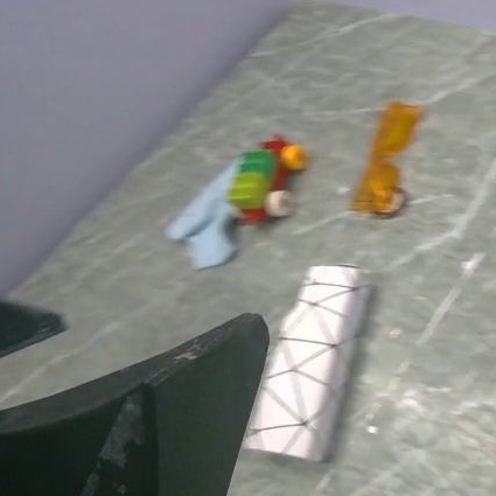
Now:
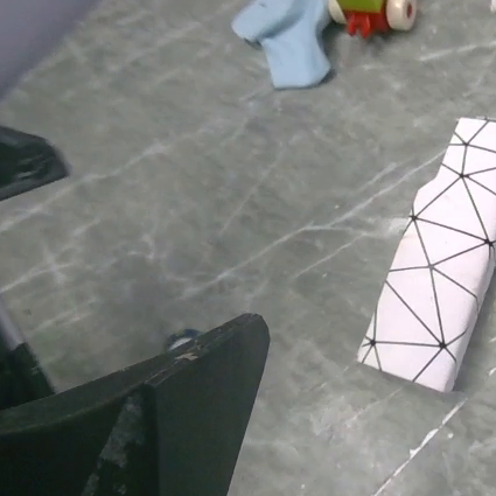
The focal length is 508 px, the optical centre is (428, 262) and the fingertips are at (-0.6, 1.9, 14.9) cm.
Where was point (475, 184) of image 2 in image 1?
[321, 308]
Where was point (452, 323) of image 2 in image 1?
[309, 407]
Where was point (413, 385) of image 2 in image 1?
[296, 466]
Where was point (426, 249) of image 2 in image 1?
[289, 358]
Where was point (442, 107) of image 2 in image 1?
[311, 263]
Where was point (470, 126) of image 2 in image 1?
[318, 271]
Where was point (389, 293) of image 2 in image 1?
[265, 394]
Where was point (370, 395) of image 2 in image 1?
[266, 480]
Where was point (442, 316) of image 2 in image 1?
[302, 402]
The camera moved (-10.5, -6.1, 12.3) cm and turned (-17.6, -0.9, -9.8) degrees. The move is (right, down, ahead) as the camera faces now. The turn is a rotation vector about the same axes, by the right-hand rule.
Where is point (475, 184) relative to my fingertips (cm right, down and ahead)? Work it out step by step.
Same point in image 1: (321, 308)
Lens distortion: small
Corrected for the turn = (321, 308) rotated by (17.6, 0.9, 9.8) degrees = (334, 132)
Parallax in x = 334 - 475 = -141 px
Pixels from centre = 334 - 428 = -94 px
Depth = (focal length × move right - pixels from centre × move ahead) / parallax = (508 × (-10.5) - (-94) × 12.3) / (-141) = (-5334 - (-1156.2)) / (-141) = -4177.8 / (-141) = 29.6 cm
Right of the camera = (x - centre x) × depth / focal length = (475 - 428) × 29.6 / 508 = 2.7 cm
Down from the camera = (y - centre y) × depth / focal length = (184 - 262) × 29.6 / 508 = -4.5 cm
From the fingertips = (right, down, depth) - fingertips = (2.7, -4.5, 29.6) - (-0.6, 1.9, 14.9) = (3.3, -6.4, 14.7) cm
Between the fingers? no
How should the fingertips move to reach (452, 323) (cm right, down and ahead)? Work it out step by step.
Same point in image 1: (309, 407)
Lens distortion: small
Corrected for the turn = (309, 407) rotated by (17.6, 0.9, 9.8) degrees = (312, 227)
Parallax in x = 312 - 452 = -140 px
Pixels from centre = 312 - 428 = -116 px
Depth = (focal length × move right - pixels from centre × move ahead) / parallax = (508 × (-10.5) - (-116) × 12.3) / (-140) = (-5334 - (-1426.8)) / (-140) = -3907.2 / (-140) = 27.9 cm
Right of the camera = (x - centre x) × depth / focal length = (452 - 428) × 27.9 / 508 = 1.3 cm
Down from the camera = (y - centre y) × depth / focal length = (323 - 262) × 27.9 / 508 = 3.4 cm
From the fingertips = (right, down, depth) - fingertips = (1.3, 3.4, 27.9) - (-0.6, 1.9, 14.9) = (1.9, 1.5, 13.0) cm
Between the fingers? no
